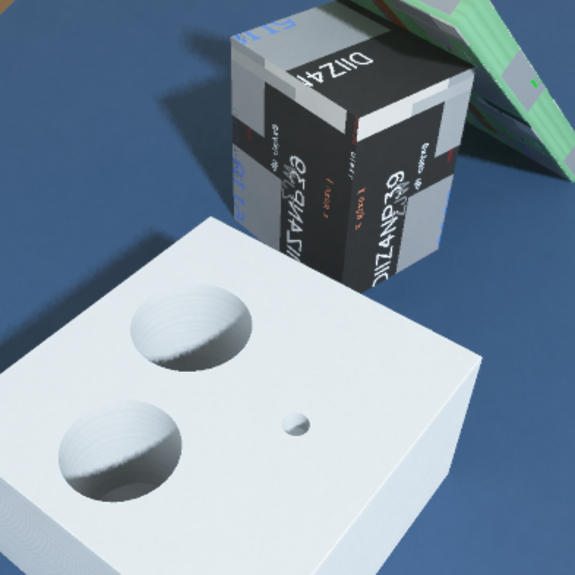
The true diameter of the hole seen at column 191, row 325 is 4.2 cm.
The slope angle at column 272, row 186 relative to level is 90 deg.
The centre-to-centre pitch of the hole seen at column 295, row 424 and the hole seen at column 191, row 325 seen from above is 5.5 cm.
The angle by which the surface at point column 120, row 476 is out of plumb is 0 deg.
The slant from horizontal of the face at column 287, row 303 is 0 deg.
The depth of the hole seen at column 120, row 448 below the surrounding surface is 4.7 cm.
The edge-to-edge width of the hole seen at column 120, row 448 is 3.7 cm.
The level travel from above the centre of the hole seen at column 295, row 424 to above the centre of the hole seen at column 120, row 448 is 5.4 cm.
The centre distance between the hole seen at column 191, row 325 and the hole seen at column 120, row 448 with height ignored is 5.5 cm.
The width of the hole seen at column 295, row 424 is 0.9 cm.
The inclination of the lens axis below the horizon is 44 deg.
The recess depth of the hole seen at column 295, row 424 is 0.7 cm.
